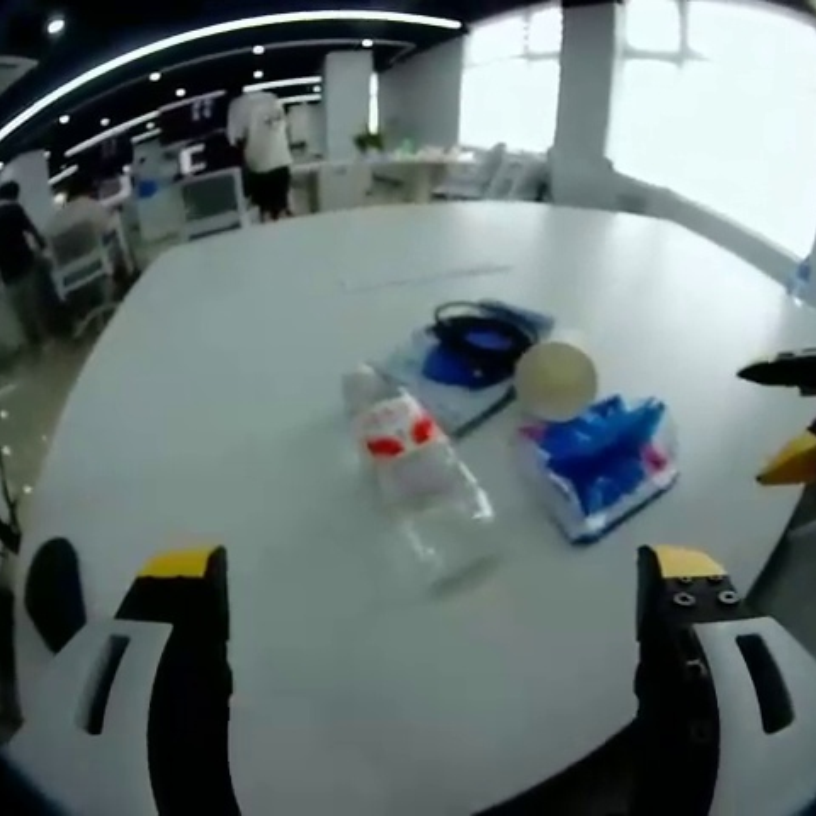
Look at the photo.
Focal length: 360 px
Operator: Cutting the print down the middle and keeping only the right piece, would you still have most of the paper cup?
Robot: yes
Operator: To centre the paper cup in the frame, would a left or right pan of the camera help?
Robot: right
